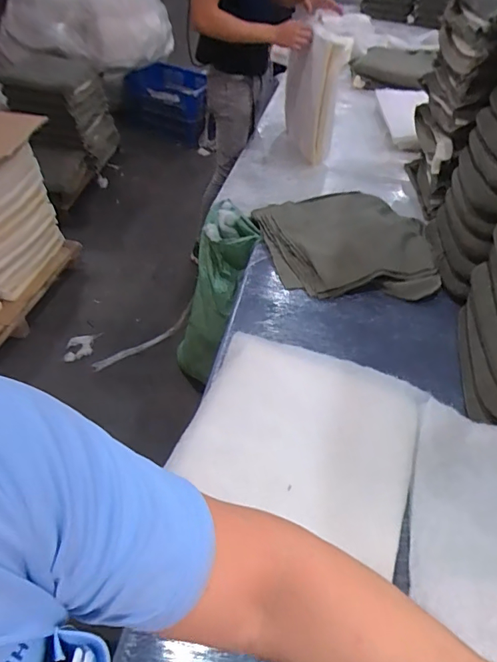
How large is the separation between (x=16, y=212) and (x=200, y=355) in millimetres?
1000

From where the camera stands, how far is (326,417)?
0.90m

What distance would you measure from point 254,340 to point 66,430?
31.47 inches

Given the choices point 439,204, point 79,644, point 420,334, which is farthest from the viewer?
point 439,204

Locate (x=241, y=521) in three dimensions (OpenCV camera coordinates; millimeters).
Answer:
(-5, 143, 332)

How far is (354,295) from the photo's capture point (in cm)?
126.9

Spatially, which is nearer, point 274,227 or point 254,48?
point 274,227

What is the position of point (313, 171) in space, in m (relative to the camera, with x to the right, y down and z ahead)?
(0.259, -0.637, 1.763)

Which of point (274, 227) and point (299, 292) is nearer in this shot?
point (299, 292)

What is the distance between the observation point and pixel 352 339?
117.1 cm

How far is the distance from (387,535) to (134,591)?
656mm

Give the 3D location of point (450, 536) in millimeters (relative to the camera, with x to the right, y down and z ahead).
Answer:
(360, 366, 787)

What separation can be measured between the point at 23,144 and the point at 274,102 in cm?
126.8

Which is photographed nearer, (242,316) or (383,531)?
(383,531)

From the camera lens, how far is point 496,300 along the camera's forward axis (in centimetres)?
103.4

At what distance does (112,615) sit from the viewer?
0.26 metres

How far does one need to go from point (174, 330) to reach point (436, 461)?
129.6 cm

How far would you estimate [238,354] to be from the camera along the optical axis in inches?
38.66

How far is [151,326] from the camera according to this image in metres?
2.00

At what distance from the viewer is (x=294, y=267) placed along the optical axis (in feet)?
4.30

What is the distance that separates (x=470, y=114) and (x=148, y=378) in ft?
4.77

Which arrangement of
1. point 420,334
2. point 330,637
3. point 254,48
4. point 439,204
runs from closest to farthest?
point 330,637 < point 420,334 < point 439,204 < point 254,48

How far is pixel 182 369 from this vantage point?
5.757ft
